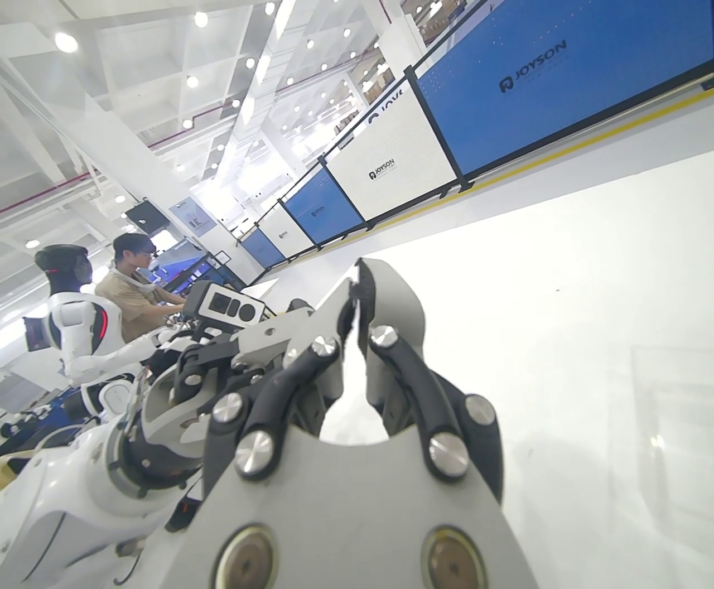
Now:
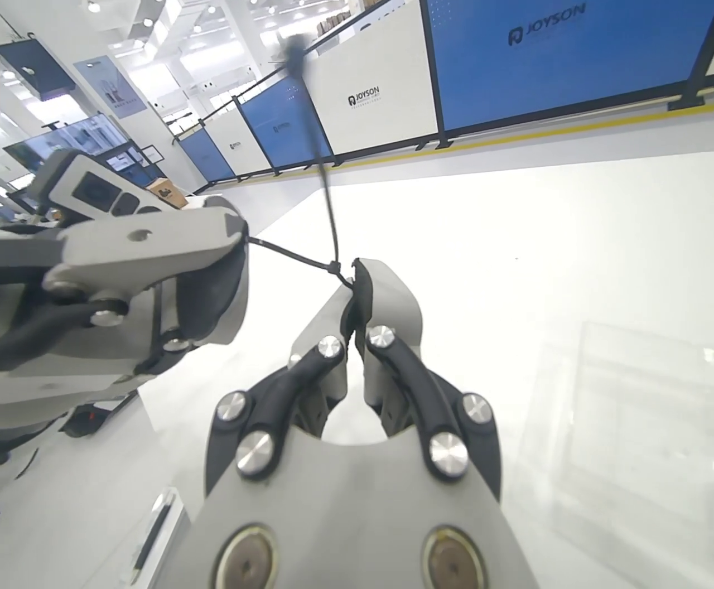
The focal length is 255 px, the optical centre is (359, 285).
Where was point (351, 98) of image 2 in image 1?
[372, 173]
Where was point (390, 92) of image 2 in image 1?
[404, 160]
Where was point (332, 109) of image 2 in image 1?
[357, 186]
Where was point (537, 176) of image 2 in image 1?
[558, 206]
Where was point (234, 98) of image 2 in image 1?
[279, 200]
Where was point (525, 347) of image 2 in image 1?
[587, 379]
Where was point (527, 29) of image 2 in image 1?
[516, 75]
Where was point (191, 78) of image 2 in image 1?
[245, 193]
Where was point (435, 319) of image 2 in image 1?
[489, 363]
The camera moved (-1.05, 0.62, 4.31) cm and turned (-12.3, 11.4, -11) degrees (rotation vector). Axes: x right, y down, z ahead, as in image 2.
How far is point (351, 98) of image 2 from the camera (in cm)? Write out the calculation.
Same point in image 1: (372, 173)
Lens distortion: small
Corrected for the turn = (372, 173) rotated by (12.3, -11.4, 11) degrees = (349, 100)
Shift in x = 349 - 351 = -2 px, too small to triangulate
Estimated depth ≈ 224.4 cm
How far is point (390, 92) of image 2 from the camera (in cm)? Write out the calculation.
Same point in image 1: (404, 160)
Lens distortion: small
Corrected for the turn = (404, 160) rotated by (12.3, -11.4, 11) degrees = (387, 96)
Shift in y = 96 - 92 = 4 px, too small to triangulate
Estimated depth ≈ 207.4 cm
